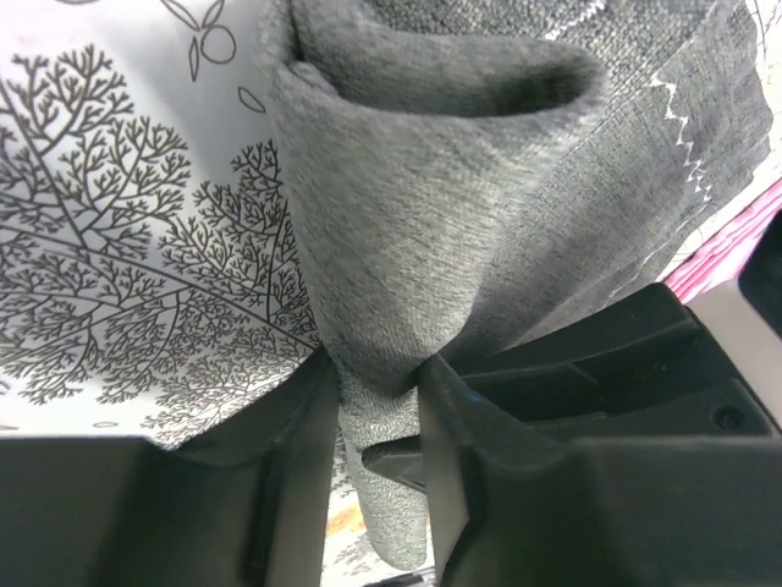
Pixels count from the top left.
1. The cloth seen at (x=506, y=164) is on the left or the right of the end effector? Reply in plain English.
Relative to the end effector, the cloth seen at (x=506, y=164) falls on the right.
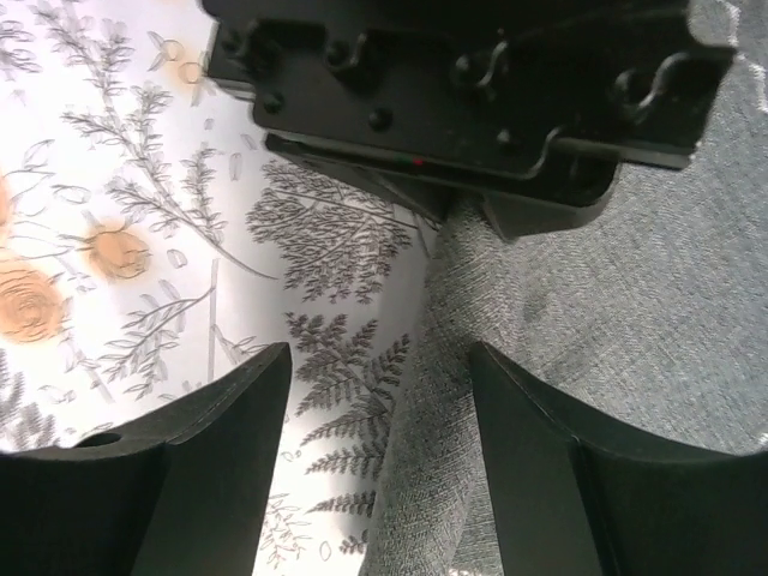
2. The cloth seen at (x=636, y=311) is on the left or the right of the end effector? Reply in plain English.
Relative to the end effector, the cloth seen at (x=636, y=311) falls on the right.
